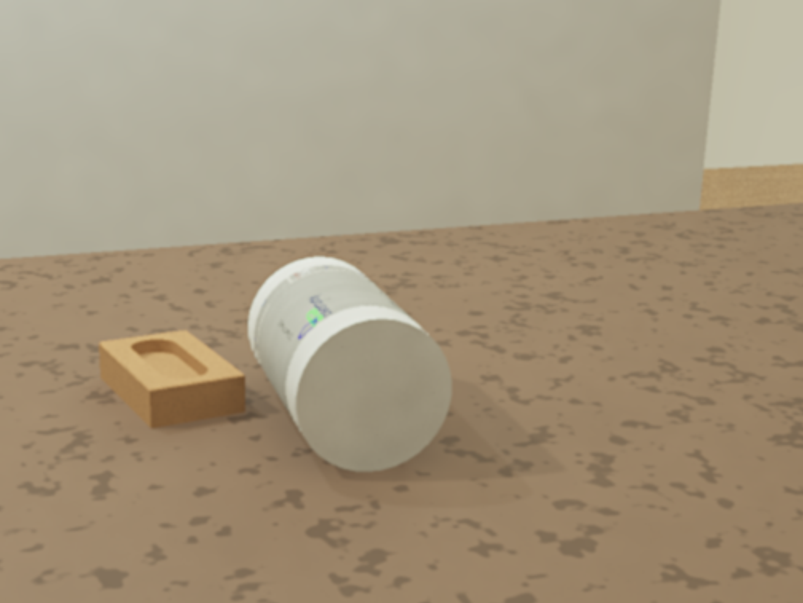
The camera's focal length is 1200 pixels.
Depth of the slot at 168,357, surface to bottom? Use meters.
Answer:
0.006m.
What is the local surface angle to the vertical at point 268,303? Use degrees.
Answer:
33 degrees.
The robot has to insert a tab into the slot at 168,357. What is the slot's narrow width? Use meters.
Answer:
0.019m.
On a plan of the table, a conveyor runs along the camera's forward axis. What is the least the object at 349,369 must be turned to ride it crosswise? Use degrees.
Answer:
72 degrees.
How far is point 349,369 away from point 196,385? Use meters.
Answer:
0.078m.
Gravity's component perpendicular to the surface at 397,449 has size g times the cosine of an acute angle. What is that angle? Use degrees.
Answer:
90 degrees.
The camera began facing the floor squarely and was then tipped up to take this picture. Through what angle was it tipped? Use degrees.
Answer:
74 degrees.
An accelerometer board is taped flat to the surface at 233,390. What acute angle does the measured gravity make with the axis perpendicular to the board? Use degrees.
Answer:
90 degrees.
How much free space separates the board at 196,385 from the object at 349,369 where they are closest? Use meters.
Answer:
0.007m.
